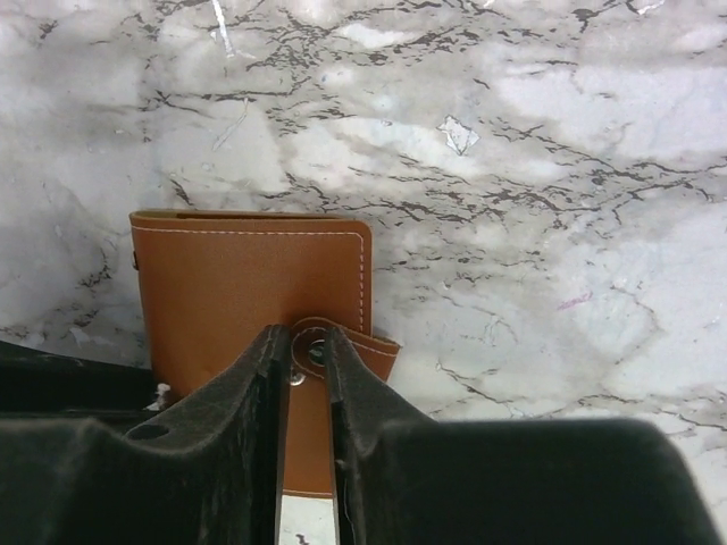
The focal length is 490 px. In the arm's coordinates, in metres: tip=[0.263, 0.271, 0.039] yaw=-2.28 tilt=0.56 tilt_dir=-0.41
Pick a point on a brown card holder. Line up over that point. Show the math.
Brown card holder: pixel (244, 271)
Going straight down, the gripper lands at: (310, 328)
Gap right in the picture ≈ -0.022 m
Gap up in the picture ≈ 0.017 m
Picture right, in the arm's axes = (cos(yaw), sin(yaw)) = (cos(-2.28), sin(-2.28)) = (-0.651, -0.759)
Picture up, in the arm's axes = (-sin(yaw), cos(yaw)) = (0.759, -0.651)
Move = gap right * picture right + gap up * picture up = -0.022 * (-0.651, -0.759) + 0.017 * (0.759, -0.651) = (0.027, 0.006) m
Goal = tip + move = (0.263, 0.271) + (0.027, 0.006) = (0.290, 0.277) m
Length of the move = sqrt(0.027^2 + 0.006^2) = 0.028 m
Already lined up (within 0.02 m)? 0.028 >= 0.02, so no
